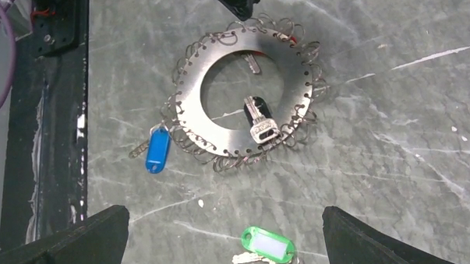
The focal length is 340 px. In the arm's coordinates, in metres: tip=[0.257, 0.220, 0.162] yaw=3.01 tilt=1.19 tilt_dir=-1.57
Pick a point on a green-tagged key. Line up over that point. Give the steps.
Green-tagged key: pixel (263, 242)
Going straight down, the gripper lands at: (284, 245)
Offset right in the picture ≈ -0.019 m
Offset up in the picture ≈ 0.003 m
Picture right, in the arm's axes = (cos(yaw), sin(yaw)) = (cos(3.01), sin(3.01)) = (-0.991, 0.131)
Picture up, in the arm's axes = (-sin(yaw), cos(yaw)) = (-0.131, -0.991)
Move = offset right × picture right + offset up × picture up = -0.019 × (-0.991, 0.131) + 0.003 × (-0.131, -0.991) = (0.018, -0.005) m
Target = tip + move = (0.257, 0.220) + (0.018, -0.005) = (0.275, 0.215) m
Distance to move = √(0.018² + (-0.005)²) = 0.019 m
Lined up to begin with (within 0.02 m)? 0.019 < 0.02, so yes
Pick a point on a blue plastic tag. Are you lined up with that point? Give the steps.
Blue plastic tag: pixel (160, 139)
Going straight down, the gripper lands at: (284, 245)
Offset right in the picture ≈ -0.126 m
Offset up in the picture ≈ 0.111 m
Picture right, in the arm's axes = (cos(yaw), sin(yaw)) = (cos(3.01), sin(3.01)) = (-0.991, 0.131)
Picture up, in the arm's axes = (-sin(yaw), cos(yaw)) = (-0.131, -0.991)
Move = offset right × picture right + offset up × picture up = -0.126 × (-0.991, 0.131) + 0.111 × (-0.131, -0.991) = (0.110, -0.127) m
Target = tip + move = (0.257, 0.220) + (0.110, -0.127) = (0.367, 0.093) m
Distance to move = √(0.110² + (-0.127)²) = 0.168 m
Lined up (within 0.02 m)? 0.168 ≥ 0.02, so no
